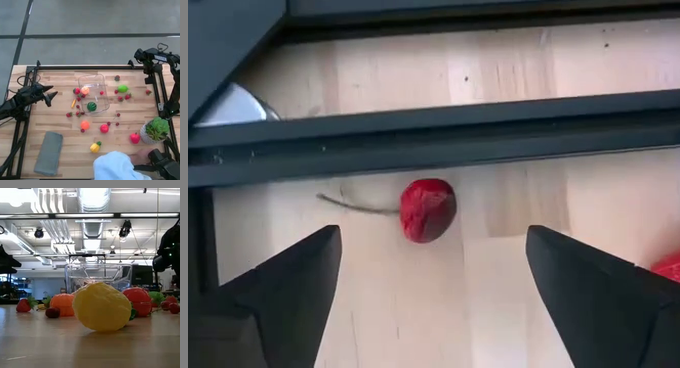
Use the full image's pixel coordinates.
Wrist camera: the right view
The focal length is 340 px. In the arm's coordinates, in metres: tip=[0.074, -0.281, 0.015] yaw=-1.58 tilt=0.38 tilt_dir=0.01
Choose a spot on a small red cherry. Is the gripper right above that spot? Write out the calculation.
Small red cherry: pixel (427, 210)
Going straight down, the gripper lands at: (440, 233)
Gap right in the image ≈ -0.005 m
Gap up in the image ≈ 0.009 m
Image right, in the arm's axes = (cos(yaw), sin(yaw)) = (cos(-1.58), sin(-1.58)) = (-0.009, -1.000)
Image up, in the arm's axes = (-sin(yaw), cos(yaw)) = (1.000, -0.009)
Move = gap right × image right + gap up × image up = -0.005 × (-0.009, -1.000) + 0.009 × (1.000, -0.009) = (0.009, 0.005) m
Target = tip + move = (0.074, -0.281) + (0.009, 0.005) = (0.083, -0.276) m
Length of the move = √(0.009² + 0.005²) = 0.010 m
Lined up (within 0.02 m)? 0.010 < 0.02, so yes
